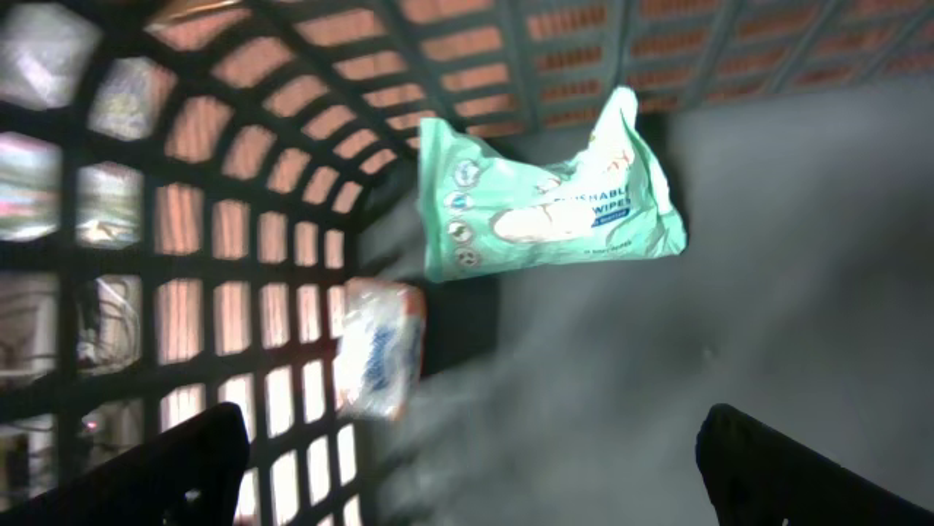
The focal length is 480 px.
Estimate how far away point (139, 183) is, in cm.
14.2
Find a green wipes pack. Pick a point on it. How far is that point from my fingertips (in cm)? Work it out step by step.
Where the fingertips would meet: at (466, 431), depth ≈ 9.5 cm
Green wipes pack: at (514, 214), depth ≈ 21.2 cm
Forward = object depth − fingertip depth = 21.2 − 9.5 = 11.7 cm
Right of the fingertips ≈ 2.0 cm
Down from the fingertips ≈ -5.6 cm
Distance = √(forward² + right² + down²) = √(11.7² + 2.0² + (-5.6)²) = 13.1 cm
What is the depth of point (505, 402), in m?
0.245
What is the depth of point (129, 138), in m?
0.138
